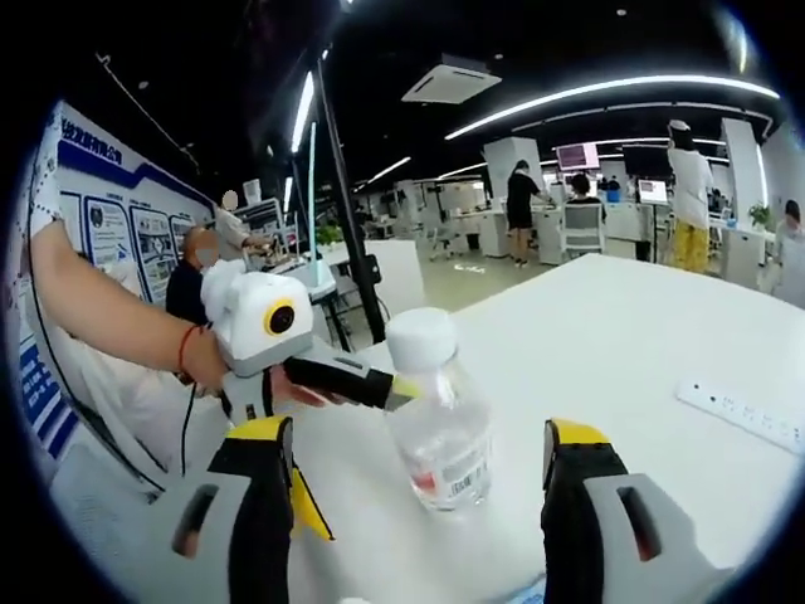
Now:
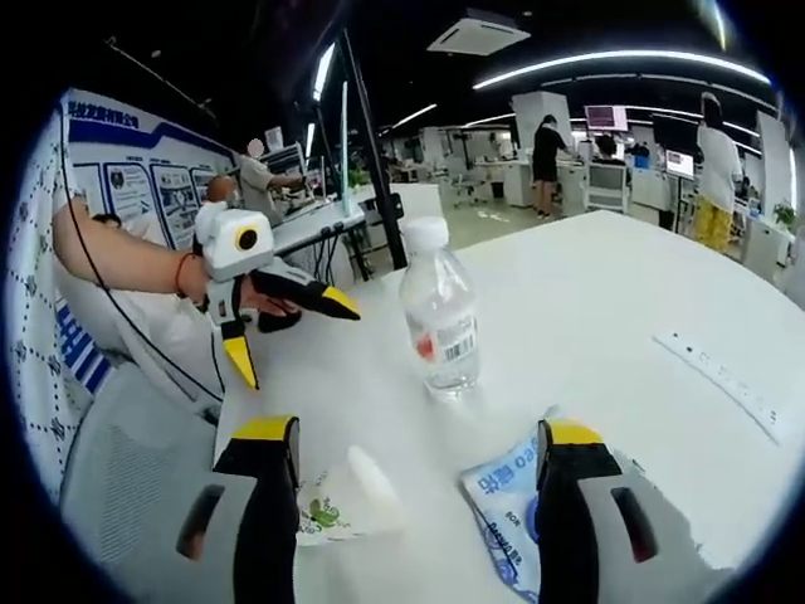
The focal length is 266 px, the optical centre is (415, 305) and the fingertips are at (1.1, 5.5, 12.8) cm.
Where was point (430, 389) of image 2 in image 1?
[430, 509]
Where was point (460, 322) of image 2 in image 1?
[474, 453]
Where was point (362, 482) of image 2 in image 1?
out of view
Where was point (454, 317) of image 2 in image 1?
[466, 450]
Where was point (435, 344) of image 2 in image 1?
[439, 480]
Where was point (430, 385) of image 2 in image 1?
[431, 506]
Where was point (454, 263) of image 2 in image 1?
[460, 374]
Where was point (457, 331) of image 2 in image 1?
[468, 463]
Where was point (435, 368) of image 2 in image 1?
[438, 499]
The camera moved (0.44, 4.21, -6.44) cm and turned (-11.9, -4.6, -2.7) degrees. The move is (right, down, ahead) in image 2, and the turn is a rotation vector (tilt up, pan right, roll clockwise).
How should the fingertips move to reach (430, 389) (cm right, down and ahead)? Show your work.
Match in image 1: (430, 509)
Lens distortion: too large to triangulate
Estimated depth ≈ 26.2 cm
Right of the camera ≈ 1.6 cm
Down from the camera ≈ 8.6 cm
Offset = (right, down, depth) − fingertips = (1.6, 8.6, 26.2) − (1.1, 5.5, 12.8) = (0.5, 3.1, 13.4) cm
Between the fingers? no
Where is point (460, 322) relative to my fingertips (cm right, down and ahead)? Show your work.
Match in image 1: (474, 453)
Lens distortion: too large to triangulate
Estimated depth ≈ 20.3 cm
Right of the camera = (x − centre x) × depth / focal length = (460 − 415) × 20.3 / 266 = 3.4 cm
Down from the camera = (y − centre y) × depth / focal length = (322 − 305) × 20.3 / 266 = 1.3 cm
Offset = (right, down, depth) − fingertips = (3.4, 1.3, 20.3) − (1.1, 5.5, 12.8) = (2.3, -4.2, 7.5) cm
Between the fingers? no
